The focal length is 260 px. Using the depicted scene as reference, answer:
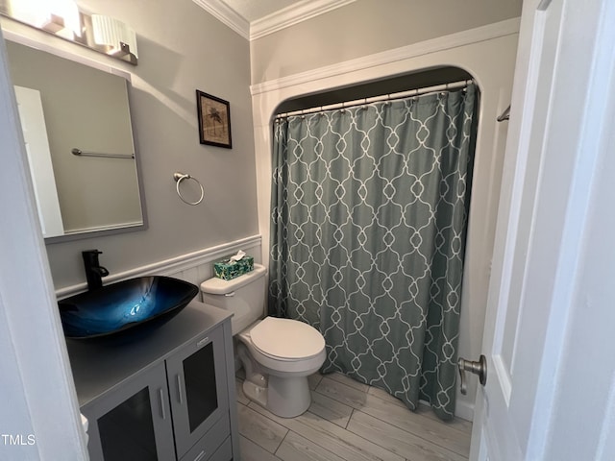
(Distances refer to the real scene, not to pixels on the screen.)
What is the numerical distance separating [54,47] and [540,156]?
158 centimetres

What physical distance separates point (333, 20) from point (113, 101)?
1.29 meters

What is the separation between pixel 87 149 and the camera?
1.08m

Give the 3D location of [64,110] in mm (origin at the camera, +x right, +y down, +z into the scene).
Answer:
(-961, -474, 1015)

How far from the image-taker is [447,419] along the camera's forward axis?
152cm

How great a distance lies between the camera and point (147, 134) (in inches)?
50.3

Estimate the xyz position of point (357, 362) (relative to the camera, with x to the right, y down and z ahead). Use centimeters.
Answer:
(35, 92, 178)

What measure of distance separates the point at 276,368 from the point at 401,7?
2064 mm

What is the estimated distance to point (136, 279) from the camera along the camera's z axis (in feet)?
3.95

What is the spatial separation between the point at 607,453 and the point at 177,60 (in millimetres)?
1881

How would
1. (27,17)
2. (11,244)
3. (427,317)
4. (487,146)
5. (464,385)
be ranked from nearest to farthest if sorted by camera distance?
(11,244)
(464,385)
(27,17)
(487,146)
(427,317)

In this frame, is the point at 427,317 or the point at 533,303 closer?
the point at 533,303

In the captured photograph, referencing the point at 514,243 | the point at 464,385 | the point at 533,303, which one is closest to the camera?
the point at 533,303

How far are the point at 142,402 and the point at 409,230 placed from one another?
144 cm

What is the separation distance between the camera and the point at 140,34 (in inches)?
47.9

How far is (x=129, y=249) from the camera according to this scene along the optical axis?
125 cm

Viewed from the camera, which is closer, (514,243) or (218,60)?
(514,243)

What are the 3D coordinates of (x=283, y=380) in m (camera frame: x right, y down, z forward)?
(-0.14, 0.90, 1.53)

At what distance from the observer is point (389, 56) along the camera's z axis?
4.65 feet

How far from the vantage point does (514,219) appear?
55 cm

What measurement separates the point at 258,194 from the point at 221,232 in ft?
1.49

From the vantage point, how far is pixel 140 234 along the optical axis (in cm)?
129

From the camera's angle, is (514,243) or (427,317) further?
(427,317)
